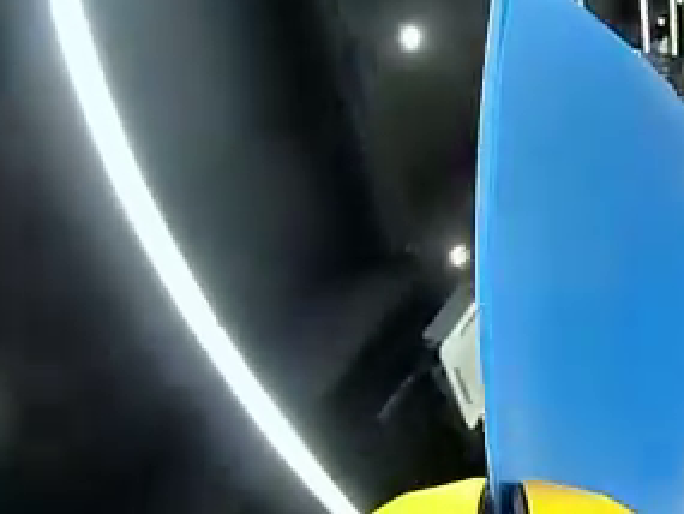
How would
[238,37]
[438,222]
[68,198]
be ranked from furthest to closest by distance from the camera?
1. [438,222]
2. [238,37]
3. [68,198]

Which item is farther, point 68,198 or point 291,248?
point 291,248

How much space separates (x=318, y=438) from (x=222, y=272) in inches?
48.19

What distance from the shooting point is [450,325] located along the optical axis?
3419 mm

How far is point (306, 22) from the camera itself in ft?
8.305

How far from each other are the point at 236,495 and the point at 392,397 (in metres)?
1.321

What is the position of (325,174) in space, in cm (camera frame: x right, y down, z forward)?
(-10.2, -45.2, 280.0)

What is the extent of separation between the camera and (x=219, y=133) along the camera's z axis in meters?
2.343

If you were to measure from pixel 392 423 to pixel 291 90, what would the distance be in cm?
229.5

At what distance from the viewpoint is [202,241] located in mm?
2373

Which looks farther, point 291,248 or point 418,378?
point 418,378

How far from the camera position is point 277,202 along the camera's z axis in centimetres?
262.2

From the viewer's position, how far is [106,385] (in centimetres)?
207.4

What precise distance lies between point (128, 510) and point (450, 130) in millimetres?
3112

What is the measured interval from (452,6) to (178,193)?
2.304 m

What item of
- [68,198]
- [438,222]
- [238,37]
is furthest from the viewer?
[438,222]

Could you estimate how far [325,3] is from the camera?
258.1 cm

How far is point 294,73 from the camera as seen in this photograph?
2.555 metres

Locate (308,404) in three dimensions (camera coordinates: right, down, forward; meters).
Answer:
(-0.228, 0.857, 2.926)

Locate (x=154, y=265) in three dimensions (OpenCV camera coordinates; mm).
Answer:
(-680, 28, 1738)

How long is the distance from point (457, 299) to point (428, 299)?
0.723 ft

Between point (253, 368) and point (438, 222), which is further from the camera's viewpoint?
point (438, 222)

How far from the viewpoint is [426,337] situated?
340.7cm
